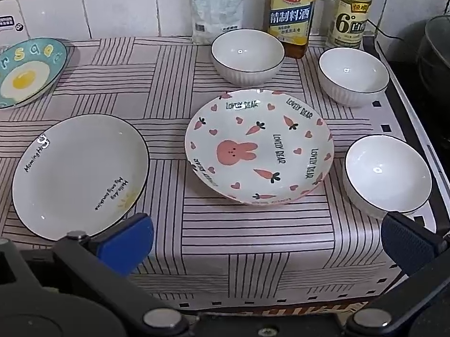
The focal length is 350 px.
Which way should the camera pan to bring the blue egg plate at pixel (22, 78) to the centre of the view, right or left?
left

If this photo were printed and then turned round through a half circle, which side would the white plate at pixel (79, 176) be on, left or right?
right

If the camera pans left, will the white plate at pixel (79, 176) drift toward the middle of the frame?
yes

